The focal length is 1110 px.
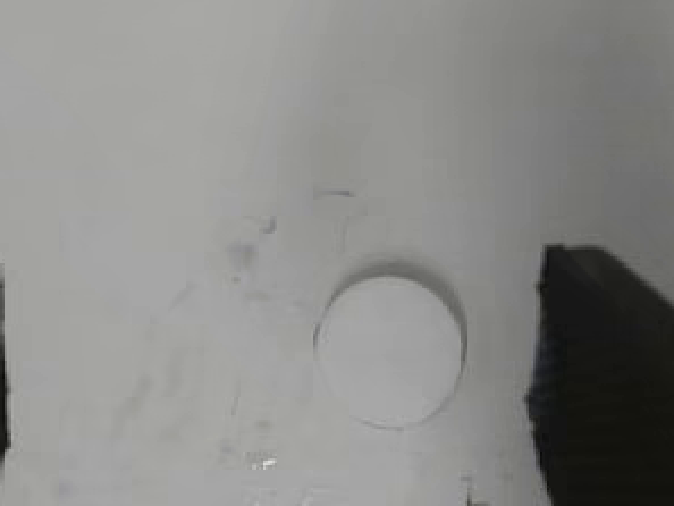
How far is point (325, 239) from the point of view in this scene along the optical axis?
1.024ft

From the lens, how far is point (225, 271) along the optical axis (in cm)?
31.4

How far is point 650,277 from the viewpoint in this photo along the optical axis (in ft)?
0.996

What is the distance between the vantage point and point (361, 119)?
31.3 cm

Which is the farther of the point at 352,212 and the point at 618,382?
the point at 352,212

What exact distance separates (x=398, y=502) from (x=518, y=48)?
127 millimetres

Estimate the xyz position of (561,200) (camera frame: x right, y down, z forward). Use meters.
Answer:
(0.061, -0.014, 0.307)

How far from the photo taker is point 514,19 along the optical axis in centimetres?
31.1

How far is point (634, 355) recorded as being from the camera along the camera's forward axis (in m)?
0.097

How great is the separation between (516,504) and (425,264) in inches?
2.56

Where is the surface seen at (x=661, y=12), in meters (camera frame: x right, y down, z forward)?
(0.090, -0.066, 0.307)

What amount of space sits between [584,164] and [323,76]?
0.076 metres

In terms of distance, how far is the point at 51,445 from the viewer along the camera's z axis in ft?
1.037

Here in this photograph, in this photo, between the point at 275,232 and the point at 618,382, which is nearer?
the point at 618,382

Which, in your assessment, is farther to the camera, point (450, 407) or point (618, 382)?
point (450, 407)

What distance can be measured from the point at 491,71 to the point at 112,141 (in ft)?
0.363

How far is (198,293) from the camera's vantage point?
315 mm

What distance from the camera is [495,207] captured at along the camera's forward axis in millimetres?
308

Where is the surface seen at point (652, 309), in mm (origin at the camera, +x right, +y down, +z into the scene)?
(29, 5, 106)

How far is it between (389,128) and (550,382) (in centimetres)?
20.0

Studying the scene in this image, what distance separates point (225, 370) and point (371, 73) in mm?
92
